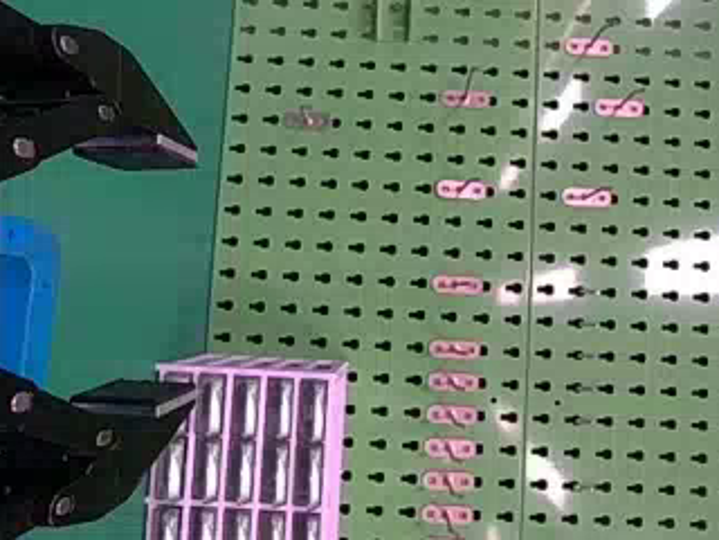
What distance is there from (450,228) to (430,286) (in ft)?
0.32

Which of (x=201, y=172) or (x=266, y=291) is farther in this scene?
(x=266, y=291)

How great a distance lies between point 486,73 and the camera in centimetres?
78.4

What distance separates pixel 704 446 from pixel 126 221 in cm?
86.0

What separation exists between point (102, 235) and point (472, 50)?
611 millimetres

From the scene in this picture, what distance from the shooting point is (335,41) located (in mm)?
794

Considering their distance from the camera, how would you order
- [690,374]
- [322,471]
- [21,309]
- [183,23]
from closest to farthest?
[21,309] → [322,471] → [183,23] → [690,374]

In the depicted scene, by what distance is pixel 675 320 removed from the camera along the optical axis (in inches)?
28.23

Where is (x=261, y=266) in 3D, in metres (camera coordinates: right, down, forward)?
(-0.150, -0.005, 0.774)

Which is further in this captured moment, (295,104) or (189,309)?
(295,104)

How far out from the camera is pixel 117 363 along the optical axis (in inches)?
21.07

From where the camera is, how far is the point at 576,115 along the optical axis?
2.476 ft

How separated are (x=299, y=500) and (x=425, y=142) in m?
0.55

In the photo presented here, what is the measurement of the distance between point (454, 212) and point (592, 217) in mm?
218

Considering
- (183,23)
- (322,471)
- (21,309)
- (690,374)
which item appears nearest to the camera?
(21,309)

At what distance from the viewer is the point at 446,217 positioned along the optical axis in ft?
2.49

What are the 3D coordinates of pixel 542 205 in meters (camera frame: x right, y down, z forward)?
(0.291, -0.102, 0.748)

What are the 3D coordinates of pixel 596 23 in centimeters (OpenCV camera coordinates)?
(39.0, -40.5, 76.4)

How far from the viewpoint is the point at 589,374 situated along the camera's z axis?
722 mm

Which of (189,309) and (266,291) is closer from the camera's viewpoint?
(189,309)

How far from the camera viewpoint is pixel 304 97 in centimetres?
79.0

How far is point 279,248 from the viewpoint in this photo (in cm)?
77.5

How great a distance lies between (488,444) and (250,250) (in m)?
0.47
